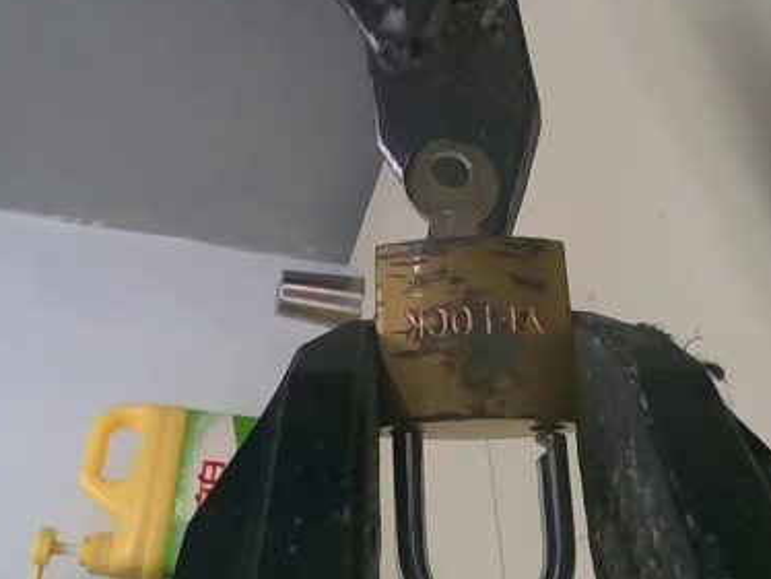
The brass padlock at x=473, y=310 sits 9.7 centimeters from the camera.
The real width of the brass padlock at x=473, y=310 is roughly 2.3 centimeters.
